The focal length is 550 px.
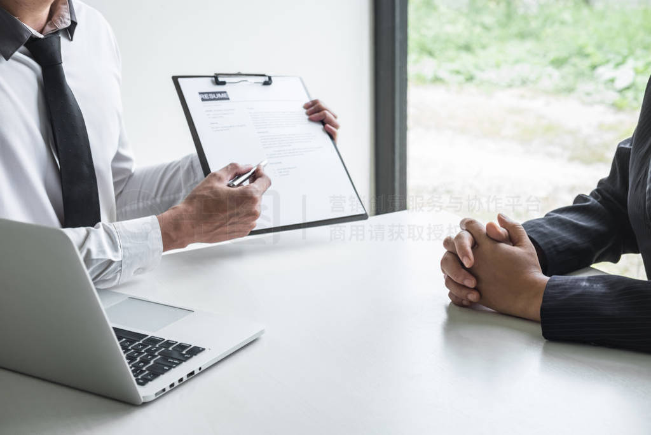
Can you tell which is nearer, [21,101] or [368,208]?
[21,101]

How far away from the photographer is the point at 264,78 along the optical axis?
4.68 feet

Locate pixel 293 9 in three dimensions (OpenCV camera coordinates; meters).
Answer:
(-0.13, -0.83, 2.21)

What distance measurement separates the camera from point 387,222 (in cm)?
139

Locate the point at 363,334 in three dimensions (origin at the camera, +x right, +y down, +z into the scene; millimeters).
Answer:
(55, 169, 805)

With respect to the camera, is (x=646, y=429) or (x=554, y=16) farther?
(x=554, y=16)

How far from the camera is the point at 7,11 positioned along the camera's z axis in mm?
1147

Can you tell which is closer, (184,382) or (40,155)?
(184,382)

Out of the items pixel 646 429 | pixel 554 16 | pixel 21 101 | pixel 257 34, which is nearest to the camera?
pixel 646 429

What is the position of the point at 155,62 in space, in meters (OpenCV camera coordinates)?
(-0.57, -0.52, 1.85)

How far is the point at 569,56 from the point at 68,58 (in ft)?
10.6

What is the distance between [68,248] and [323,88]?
1948 millimetres

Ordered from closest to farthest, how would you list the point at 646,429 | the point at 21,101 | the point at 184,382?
the point at 646,429 → the point at 184,382 → the point at 21,101

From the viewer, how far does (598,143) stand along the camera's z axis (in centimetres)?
351

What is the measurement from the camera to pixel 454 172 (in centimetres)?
389

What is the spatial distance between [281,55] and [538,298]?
1.65 m

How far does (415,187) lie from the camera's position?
3924 millimetres

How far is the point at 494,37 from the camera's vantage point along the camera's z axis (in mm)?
3768

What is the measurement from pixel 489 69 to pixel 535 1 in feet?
1.68

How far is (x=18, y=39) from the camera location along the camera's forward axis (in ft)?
3.69

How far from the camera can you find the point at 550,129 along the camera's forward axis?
12.0 feet

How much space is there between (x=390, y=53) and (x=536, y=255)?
68.0 inches

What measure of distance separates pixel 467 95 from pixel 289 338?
347 centimetres
